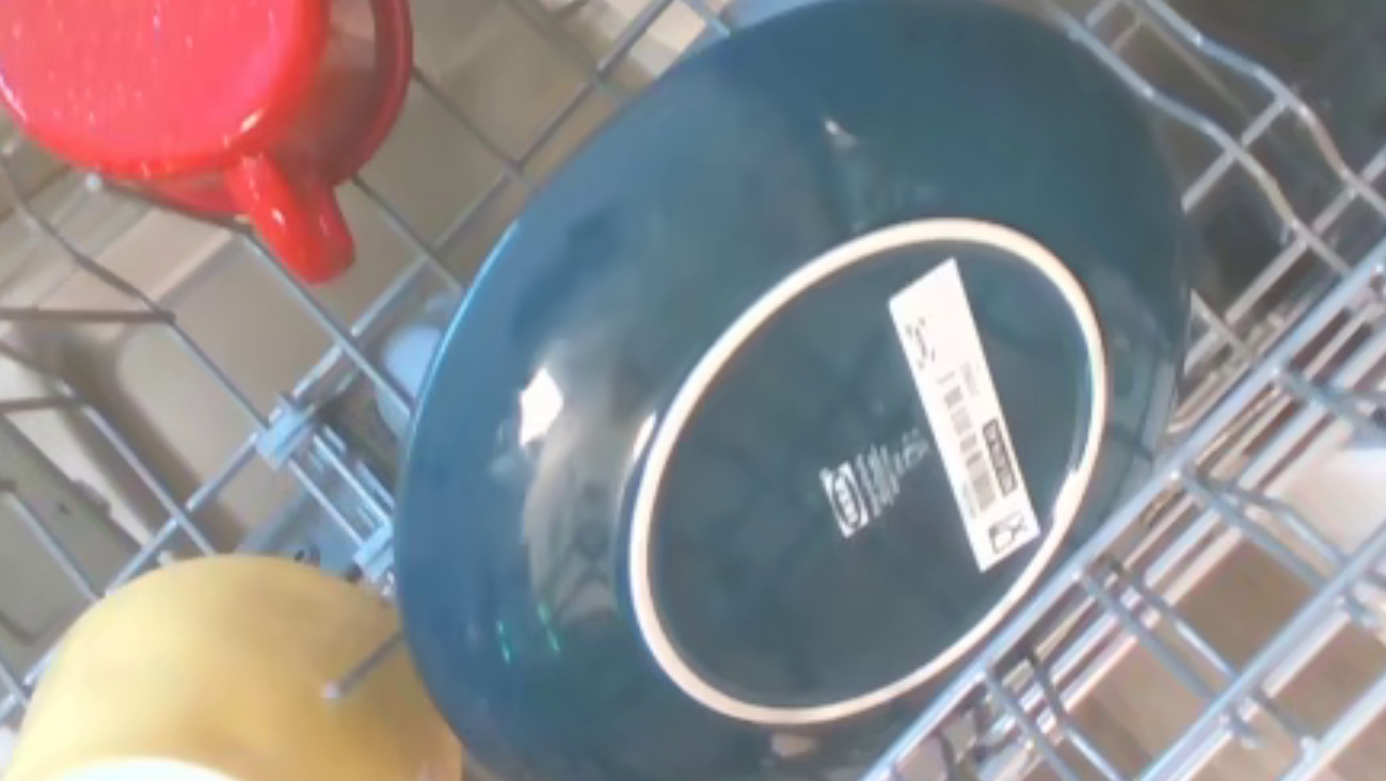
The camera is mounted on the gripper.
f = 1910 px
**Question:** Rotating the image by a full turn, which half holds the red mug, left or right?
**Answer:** left

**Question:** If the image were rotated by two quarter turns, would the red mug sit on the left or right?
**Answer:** right

